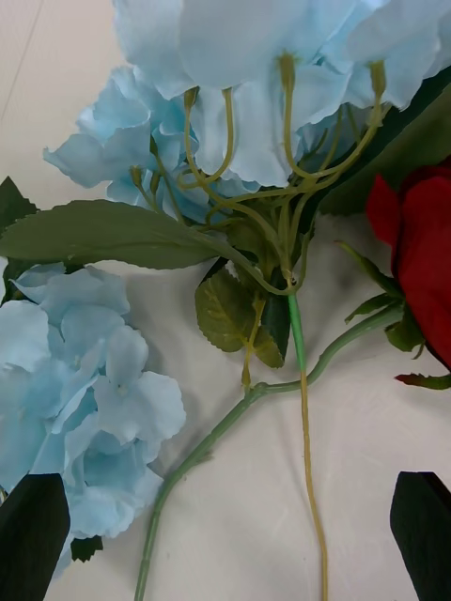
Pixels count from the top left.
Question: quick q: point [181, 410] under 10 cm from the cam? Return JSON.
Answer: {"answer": false}

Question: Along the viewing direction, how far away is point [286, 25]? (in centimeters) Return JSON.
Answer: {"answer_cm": 8.8}

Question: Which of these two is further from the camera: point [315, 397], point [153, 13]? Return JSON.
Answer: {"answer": "point [315, 397]"}

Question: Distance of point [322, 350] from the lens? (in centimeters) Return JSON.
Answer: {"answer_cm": 18.1}

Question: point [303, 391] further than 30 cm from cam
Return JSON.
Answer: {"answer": false}

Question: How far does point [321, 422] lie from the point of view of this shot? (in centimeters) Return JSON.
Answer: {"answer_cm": 18.5}

